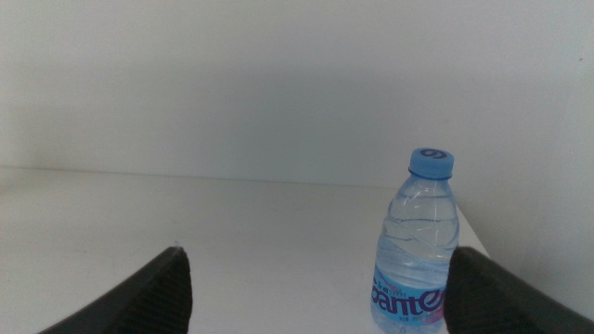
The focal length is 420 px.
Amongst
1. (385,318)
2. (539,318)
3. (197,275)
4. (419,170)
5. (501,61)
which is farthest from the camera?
(501,61)

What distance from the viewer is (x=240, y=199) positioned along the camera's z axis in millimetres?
598

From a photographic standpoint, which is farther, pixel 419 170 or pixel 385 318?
pixel 385 318

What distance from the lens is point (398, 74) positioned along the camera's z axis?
584mm

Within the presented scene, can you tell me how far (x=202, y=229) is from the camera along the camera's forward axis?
0.52 meters

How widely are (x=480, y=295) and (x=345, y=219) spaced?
46.3cm

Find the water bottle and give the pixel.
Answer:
[418,250]

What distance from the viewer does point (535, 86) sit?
58.0cm

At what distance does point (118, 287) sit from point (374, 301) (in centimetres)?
30.8

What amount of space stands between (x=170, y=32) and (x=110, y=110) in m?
0.15

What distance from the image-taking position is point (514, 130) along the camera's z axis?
60.6 cm

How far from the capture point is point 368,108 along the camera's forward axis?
0.60m

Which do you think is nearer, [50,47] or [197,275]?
[197,275]

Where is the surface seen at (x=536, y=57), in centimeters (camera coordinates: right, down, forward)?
(32.2, -14.6, 56.5)

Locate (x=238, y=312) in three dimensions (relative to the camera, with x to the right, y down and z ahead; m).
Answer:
(-0.053, 0.132, 0.384)

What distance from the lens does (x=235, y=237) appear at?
1.652 ft

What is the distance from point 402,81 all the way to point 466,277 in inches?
20.28

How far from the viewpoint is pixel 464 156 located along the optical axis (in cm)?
62.6
